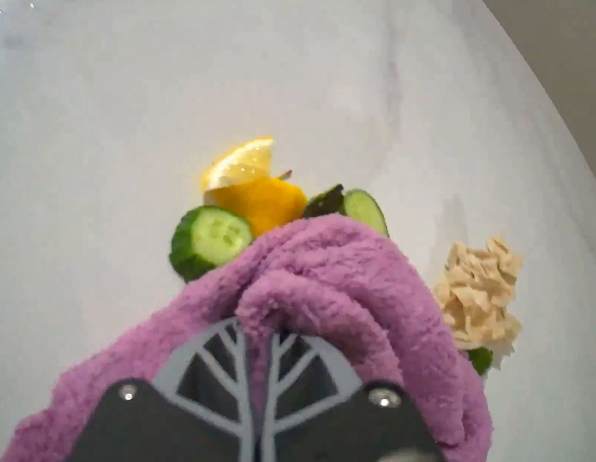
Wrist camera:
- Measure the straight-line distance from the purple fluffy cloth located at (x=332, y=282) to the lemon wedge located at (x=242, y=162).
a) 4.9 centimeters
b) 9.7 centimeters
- a
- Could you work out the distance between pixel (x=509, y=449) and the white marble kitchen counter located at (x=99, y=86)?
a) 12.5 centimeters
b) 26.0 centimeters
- b
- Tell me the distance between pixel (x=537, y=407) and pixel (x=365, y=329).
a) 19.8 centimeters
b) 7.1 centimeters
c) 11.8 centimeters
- a
